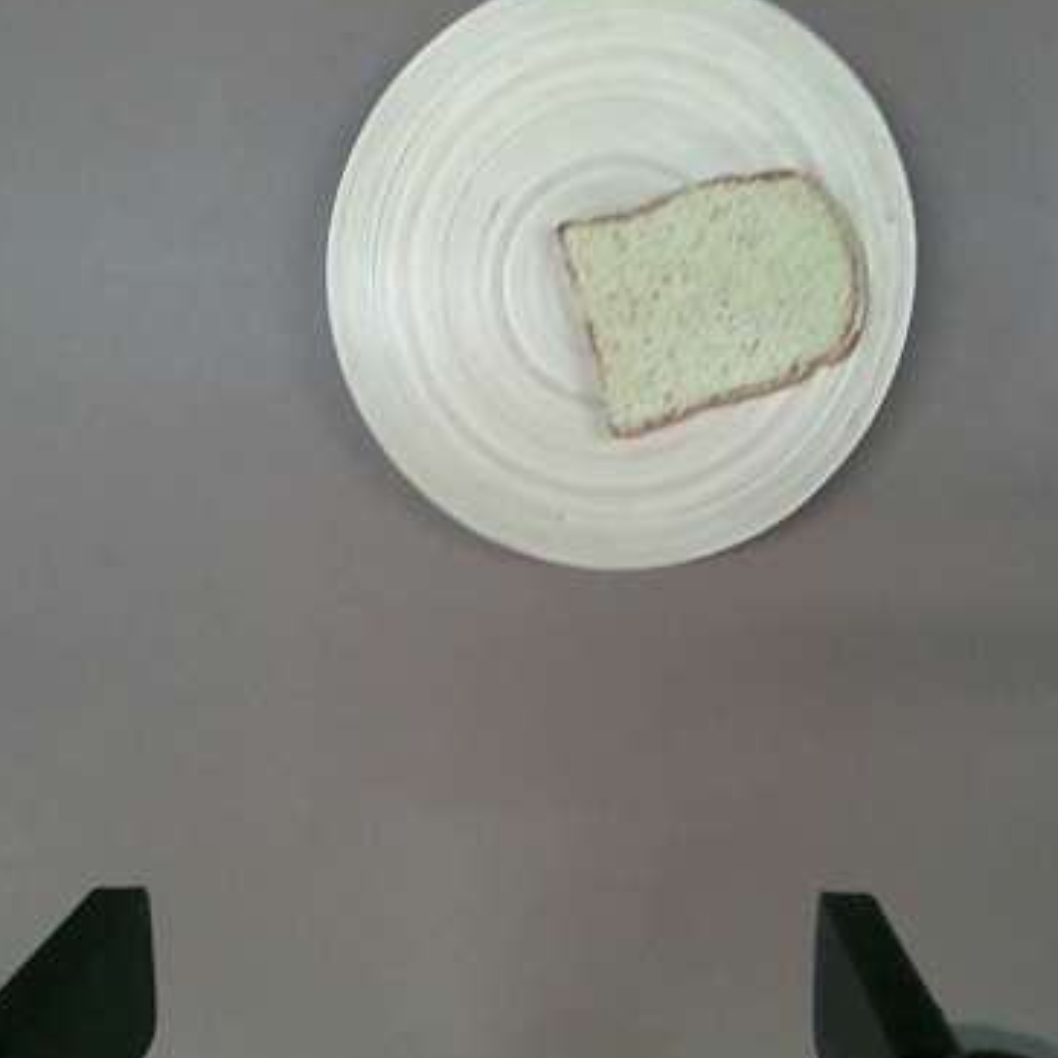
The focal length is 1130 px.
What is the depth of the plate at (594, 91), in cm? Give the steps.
Actual size ≈ 30.2 cm
Edge pixels: (329, 267), (914, 267)
Apparent size = 914 − 329 = 585 px
Distance = focal length × actual size ÷ apparent size = 1130 × 30.2 ÷ 585 = 58.3 cm
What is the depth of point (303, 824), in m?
0.680
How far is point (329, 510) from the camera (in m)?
0.649
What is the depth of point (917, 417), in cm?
61.5
